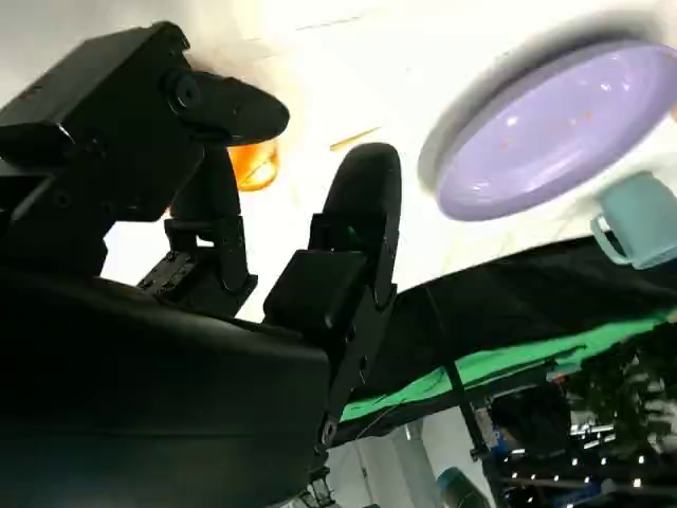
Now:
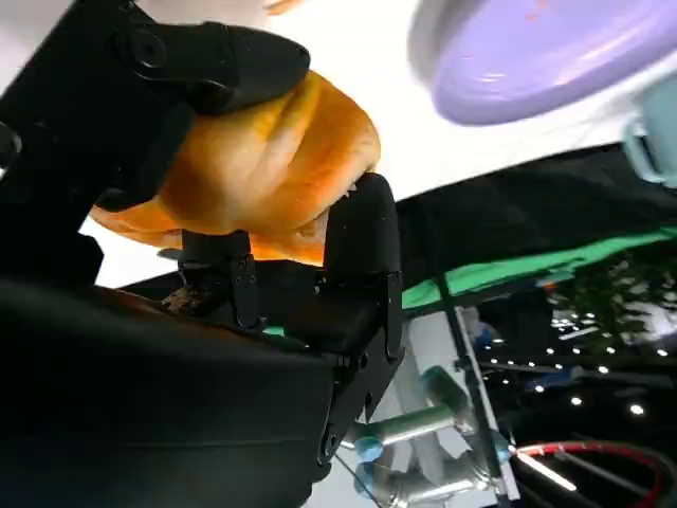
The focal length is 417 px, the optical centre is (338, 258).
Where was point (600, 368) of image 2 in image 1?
[634, 482]
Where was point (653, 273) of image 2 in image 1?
[665, 370]
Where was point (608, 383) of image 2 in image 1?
[646, 499]
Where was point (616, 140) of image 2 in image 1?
[587, 233]
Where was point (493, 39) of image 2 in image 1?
[478, 160]
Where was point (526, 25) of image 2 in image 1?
[499, 151]
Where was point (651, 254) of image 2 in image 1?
[659, 349]
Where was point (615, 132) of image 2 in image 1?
[585, 227]
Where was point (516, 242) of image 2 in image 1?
[519, 330]
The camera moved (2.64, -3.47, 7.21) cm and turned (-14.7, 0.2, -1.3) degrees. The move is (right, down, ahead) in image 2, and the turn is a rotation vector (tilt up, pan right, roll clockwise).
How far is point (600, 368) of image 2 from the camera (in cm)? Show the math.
Match in image 1: (634, 482)
Lens distortion: small
With the camera's turn undone = (634, 482) rotated by (14.7, -0.2, 1.3) degrees = (600, 364)
Parallax in y = 364 − 368 = -4 px, too small to triangulate
Depth ≈ 512.3 cm
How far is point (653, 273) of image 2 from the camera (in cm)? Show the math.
Match in image 1: (665, 370)
Lens distortion: small
With the camera's turn undone = (665, 370) rotated by (14.7, -0.2, 1.3) degrees = (650, 267)
Parallax in y = 267 − 273 = -6 px, too small to triangulate
Depth ≈ 336.9 cm
